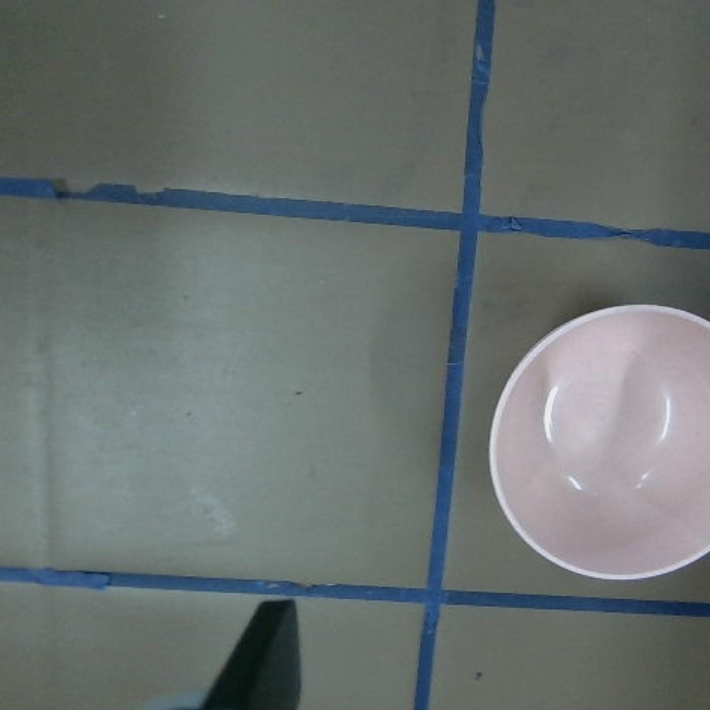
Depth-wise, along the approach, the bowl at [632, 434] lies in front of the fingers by 26 centimeters.
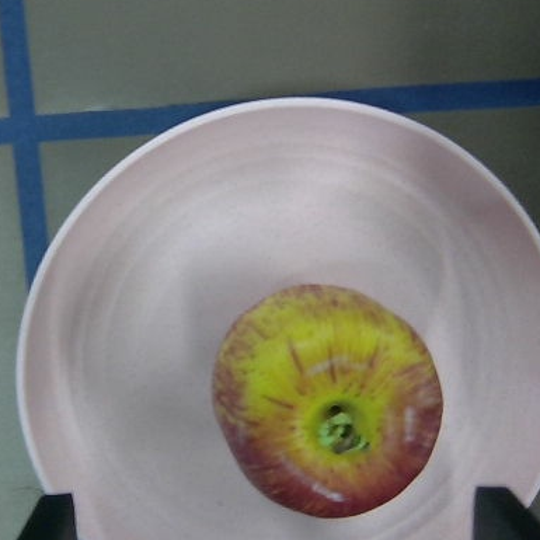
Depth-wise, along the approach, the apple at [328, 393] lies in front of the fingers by 3 centimeters.
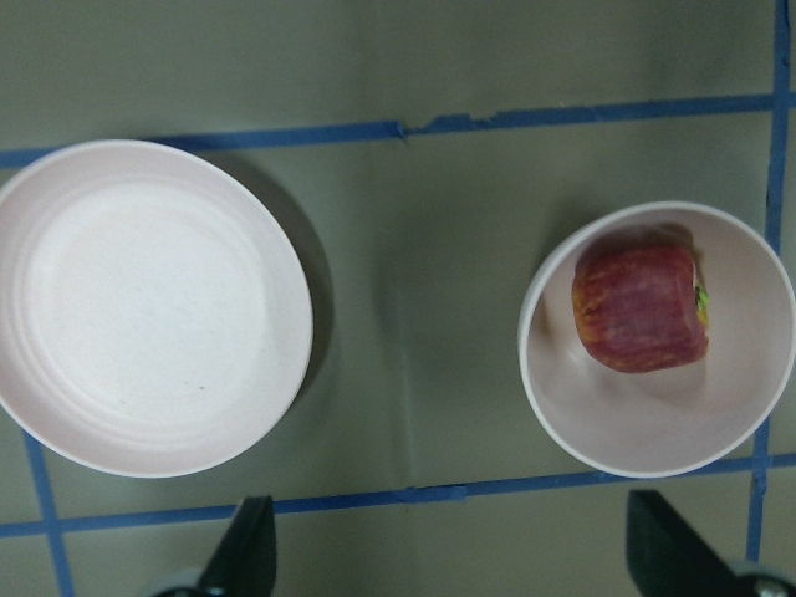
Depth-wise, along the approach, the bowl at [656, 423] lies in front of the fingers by 19 centimeters.
